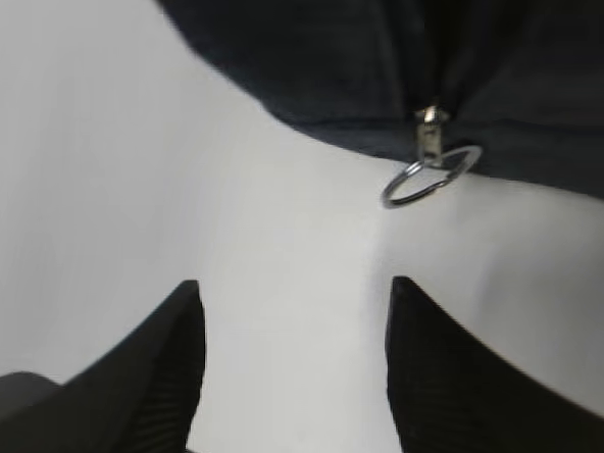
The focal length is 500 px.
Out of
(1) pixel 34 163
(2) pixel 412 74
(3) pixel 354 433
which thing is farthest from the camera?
(1) pixel 34 163

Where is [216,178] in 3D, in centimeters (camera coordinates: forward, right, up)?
(25.4, -4.4, 2.5)

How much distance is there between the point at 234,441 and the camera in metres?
0.246

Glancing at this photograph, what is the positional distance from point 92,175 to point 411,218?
17.9 cm

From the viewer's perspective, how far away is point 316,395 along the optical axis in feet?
0.760

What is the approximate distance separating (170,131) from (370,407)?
0.168m

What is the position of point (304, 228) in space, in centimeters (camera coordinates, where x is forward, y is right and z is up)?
(23.4, 0.1, -0.1)

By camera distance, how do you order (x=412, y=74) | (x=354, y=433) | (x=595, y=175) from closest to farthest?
(x=412, y=74)
(x=595, y=175)
(x=354, y=433)

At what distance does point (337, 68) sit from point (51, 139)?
0.816ft

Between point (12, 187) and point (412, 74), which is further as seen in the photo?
point (12, 187)

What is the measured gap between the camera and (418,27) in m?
0.083

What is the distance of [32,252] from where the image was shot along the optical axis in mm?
297

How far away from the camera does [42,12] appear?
29.7 cm

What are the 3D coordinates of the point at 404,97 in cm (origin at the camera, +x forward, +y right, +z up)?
(10.7, 2.2, 2.8)

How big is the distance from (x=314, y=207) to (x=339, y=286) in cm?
3.8

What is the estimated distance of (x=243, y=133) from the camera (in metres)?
0.249

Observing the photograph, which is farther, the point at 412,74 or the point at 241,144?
the point at 241,144

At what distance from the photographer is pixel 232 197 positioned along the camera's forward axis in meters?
0.251

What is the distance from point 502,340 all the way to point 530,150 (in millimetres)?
93

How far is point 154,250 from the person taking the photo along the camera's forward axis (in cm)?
26.7

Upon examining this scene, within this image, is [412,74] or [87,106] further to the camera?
[87,106]

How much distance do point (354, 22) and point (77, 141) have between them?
0.246m

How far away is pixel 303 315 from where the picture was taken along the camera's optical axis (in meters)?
0.234
